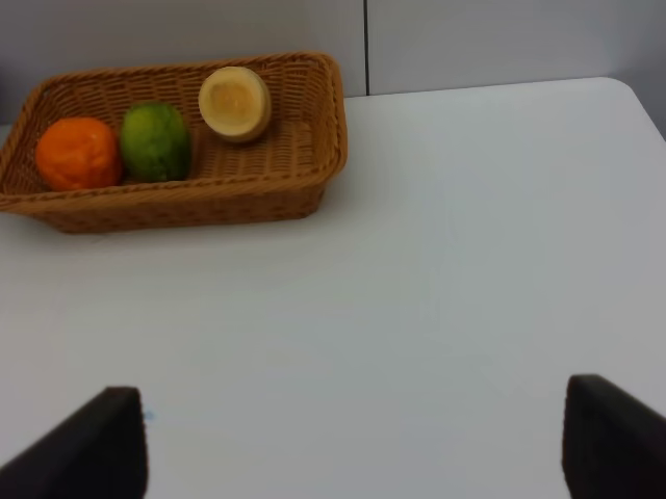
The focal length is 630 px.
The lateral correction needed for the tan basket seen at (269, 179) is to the left.
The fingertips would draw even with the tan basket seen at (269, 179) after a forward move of 375 mm.
